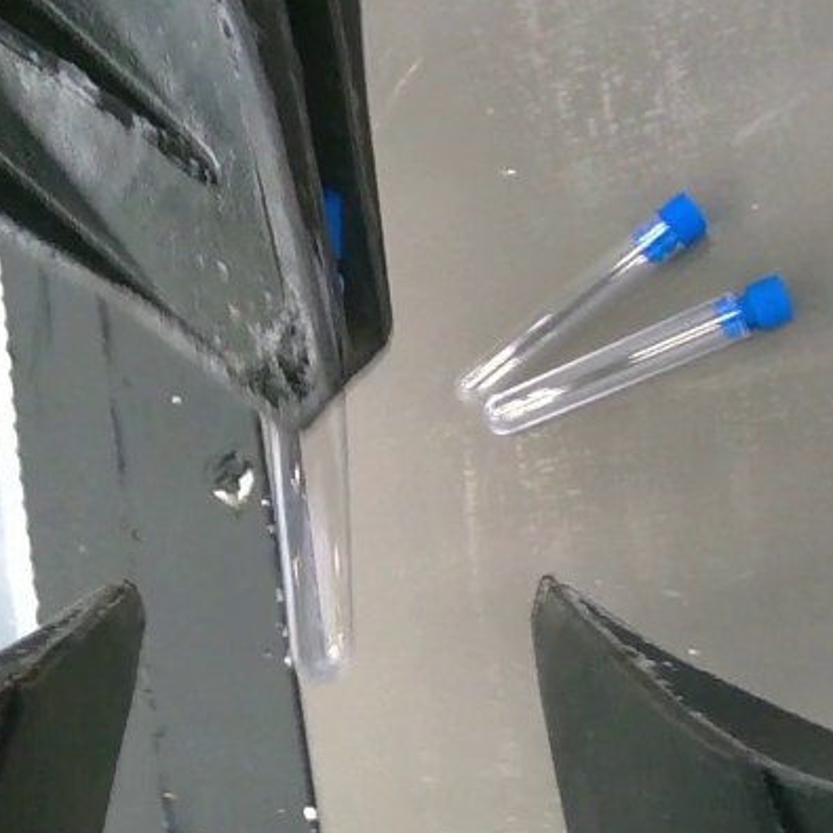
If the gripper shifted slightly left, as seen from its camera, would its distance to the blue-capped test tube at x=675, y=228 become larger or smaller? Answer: larger
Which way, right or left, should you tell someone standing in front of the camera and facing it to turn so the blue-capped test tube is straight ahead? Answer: left
